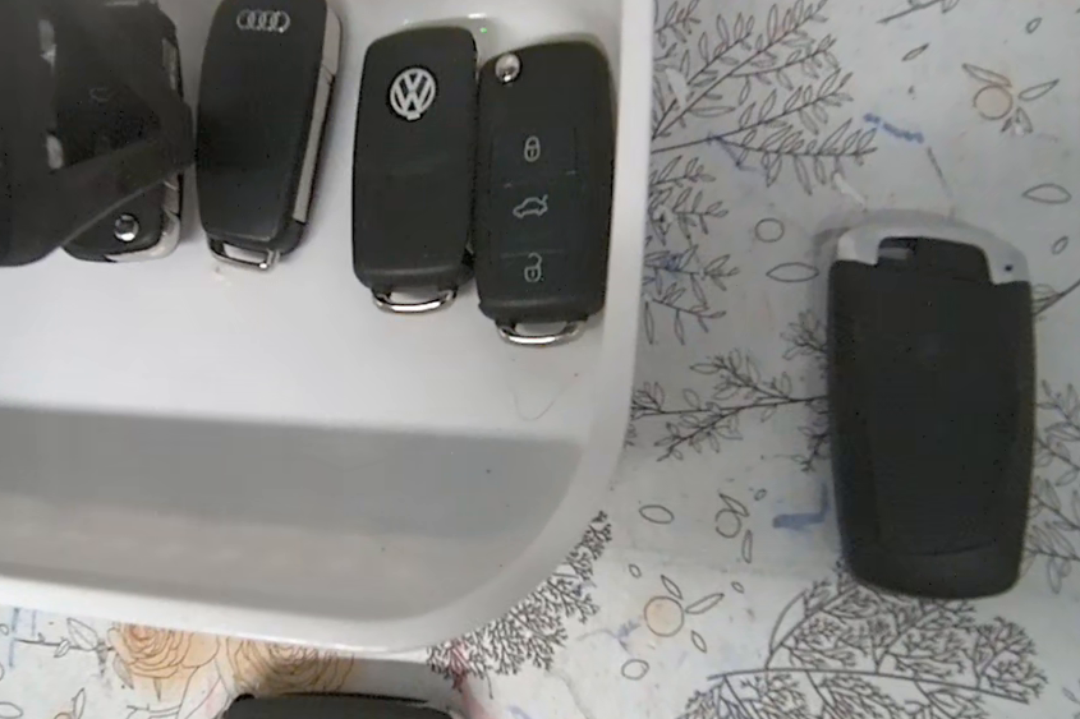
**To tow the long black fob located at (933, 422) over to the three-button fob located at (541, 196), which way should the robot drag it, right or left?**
left

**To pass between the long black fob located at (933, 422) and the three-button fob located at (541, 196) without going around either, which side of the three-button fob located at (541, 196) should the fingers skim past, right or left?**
right

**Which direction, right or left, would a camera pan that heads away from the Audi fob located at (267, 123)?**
right

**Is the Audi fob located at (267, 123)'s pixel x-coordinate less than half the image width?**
yes

